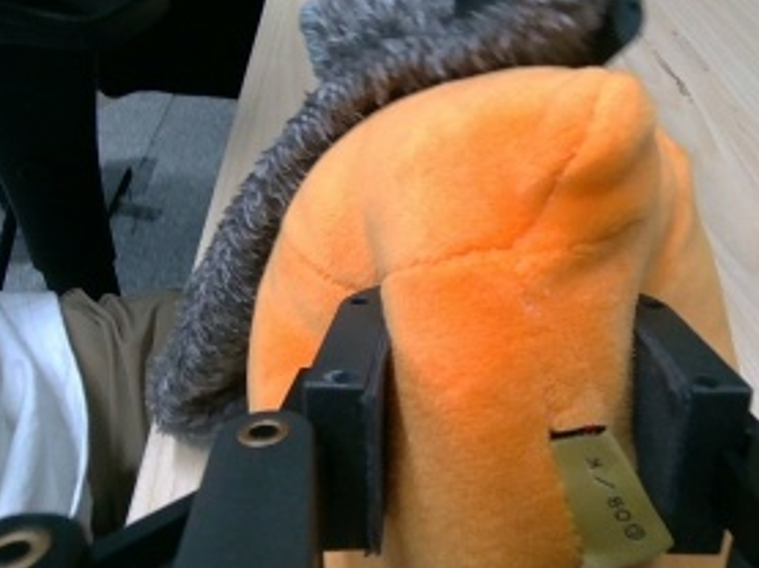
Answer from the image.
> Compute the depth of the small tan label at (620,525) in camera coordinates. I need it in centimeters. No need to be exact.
It's 7cm away.
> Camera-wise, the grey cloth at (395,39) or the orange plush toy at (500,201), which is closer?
The orange plush toy.
